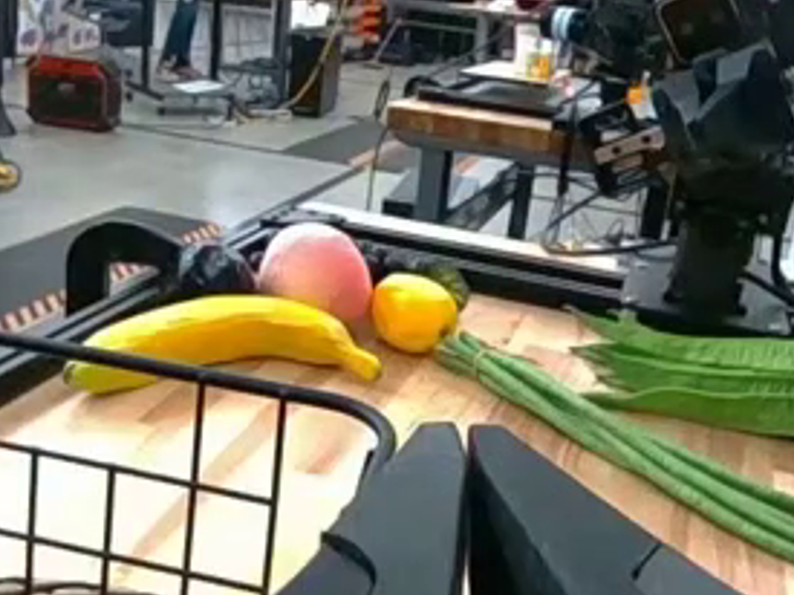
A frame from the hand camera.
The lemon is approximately 2.1 in in width.
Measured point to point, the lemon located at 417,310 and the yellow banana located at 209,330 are 5.4 in apart.
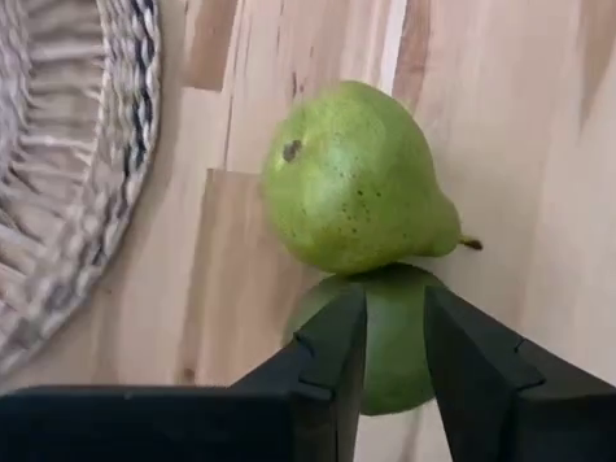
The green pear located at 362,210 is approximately 2.8 in in width.
